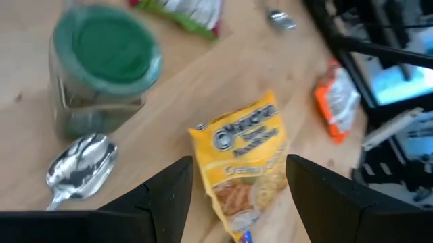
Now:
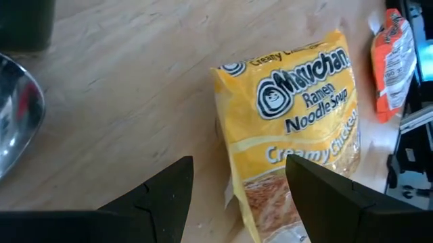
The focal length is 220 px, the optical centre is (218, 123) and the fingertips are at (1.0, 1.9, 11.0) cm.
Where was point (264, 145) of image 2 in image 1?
[222, 165]
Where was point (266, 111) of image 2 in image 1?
[220, 146]
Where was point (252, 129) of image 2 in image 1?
[213, 157]
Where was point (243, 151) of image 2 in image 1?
[210, 169]
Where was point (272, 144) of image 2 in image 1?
[227, 164]
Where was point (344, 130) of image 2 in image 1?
[275, 153]
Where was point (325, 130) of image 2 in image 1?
[261, 154]
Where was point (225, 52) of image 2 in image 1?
[199, 115]
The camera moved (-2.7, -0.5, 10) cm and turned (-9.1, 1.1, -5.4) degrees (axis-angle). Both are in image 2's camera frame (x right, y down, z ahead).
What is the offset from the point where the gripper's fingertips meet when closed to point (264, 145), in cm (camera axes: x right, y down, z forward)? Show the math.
Same point in image 1: (222, 165)
Lens distortion: small
Corrected for the turn = (222, 165) rotated by (9.1, -1.1, 5.4) degrees = (215, 130)
Disparity in x = 215 - 264 = -49 px
Pixels from centre = 215 - 218 = -3 px
Depth = (focal length * move right - pixels from centre * move ahead) / disparity = (220 * (-2.7) - (-3) * 10) / (-49) = (-594 - (-30)) / (-49) = -564 / (-49) = 11.5 cm
Right of the camera = (x - centre x) * depth / focal length = (264 - 218) * 11.5 / 220 = 2.4 cm
Down from the camera = (y - centre y) * depth / focal length = (145 - 123) * 11.5 / 220 = 1.1 cm
From the fingertips = (right, down, depth) - fingertips = (2.4, 1.1, 11.5) - (1.0, 1.9, 11.0) = (1.4, -0.8, 0.5) cm
Between the fingers? maybe
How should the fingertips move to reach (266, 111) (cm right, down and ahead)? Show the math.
Same point in image 1: (220, 146)
Lens distortion: small
Corrected for the turn = (220, 146) rotated by (9.1, -1.1, 5.4) degrees = (215, 111)
Disparity in x = 215 - 266 = -51 px
Pixels from centre = 215 - 218 = -3 px
Depth = (focal length * move right - pixels from centre * move ahead) / disparity = (220 * (-2.7) - (-3) * 10) / (-51) = (-594 - (-30)) / (-51) = -564 / (-51) = 11.1 cm
Right of the camera = (x - centre x) * depth / focal length = (266 - 218) * 11.1 / 220 = 2.4 cm
Down from the camera = (y - centre y) * depth / focal length = (111 - 123) * 11.1 / 220 = -0.6 cm
From the fingertips = (right, down, depth) - fingertips = (2.4, -0.6, 11.1) - (1.0, 1.9, 11.0) = (1.4, -2.5, 0.1) cm
Between the fingers? no
